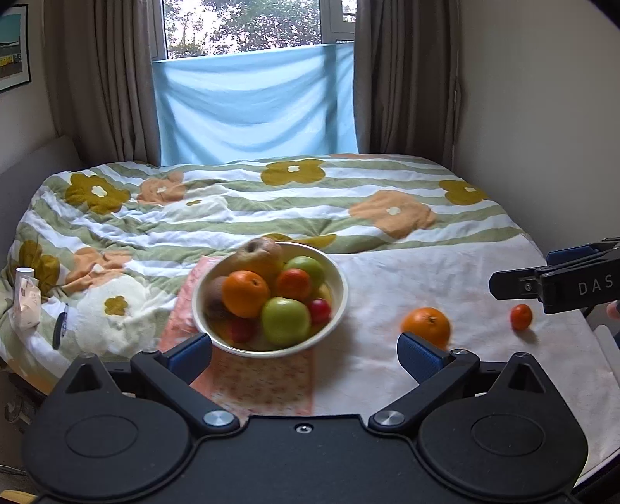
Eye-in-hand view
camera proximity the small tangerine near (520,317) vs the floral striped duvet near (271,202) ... The small tangerine.
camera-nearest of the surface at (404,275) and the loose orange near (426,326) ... The loose orange near (426,326).
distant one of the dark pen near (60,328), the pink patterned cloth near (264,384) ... The dark pen.
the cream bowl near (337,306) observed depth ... 14 inches.
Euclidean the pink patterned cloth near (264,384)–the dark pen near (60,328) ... 27 inches.
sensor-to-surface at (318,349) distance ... 13 inches.
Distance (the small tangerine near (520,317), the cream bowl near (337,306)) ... 10 inches.
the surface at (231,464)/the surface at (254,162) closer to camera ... The surface at (231,464).
